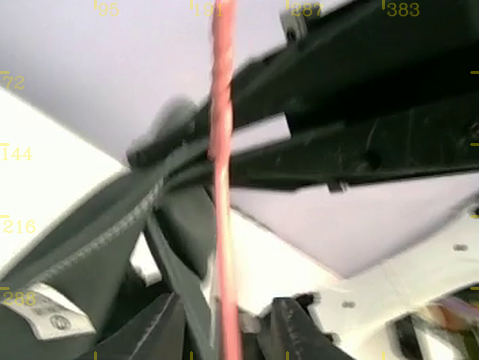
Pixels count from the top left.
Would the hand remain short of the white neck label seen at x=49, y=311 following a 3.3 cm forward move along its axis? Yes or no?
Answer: no
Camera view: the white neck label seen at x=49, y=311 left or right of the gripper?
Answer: left
